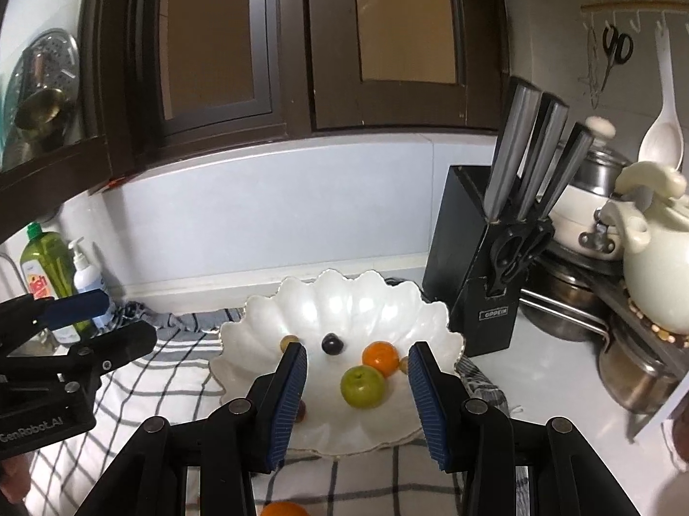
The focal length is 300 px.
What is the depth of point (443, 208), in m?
0.363
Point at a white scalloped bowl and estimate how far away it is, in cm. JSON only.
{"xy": [365, 310], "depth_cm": 42.7}
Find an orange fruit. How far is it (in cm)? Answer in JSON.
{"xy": [381, 356], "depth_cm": 33.6}
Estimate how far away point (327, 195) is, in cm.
43.6
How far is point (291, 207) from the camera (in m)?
0.438
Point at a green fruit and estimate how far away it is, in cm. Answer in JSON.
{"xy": [362, 384], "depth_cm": 29.0}
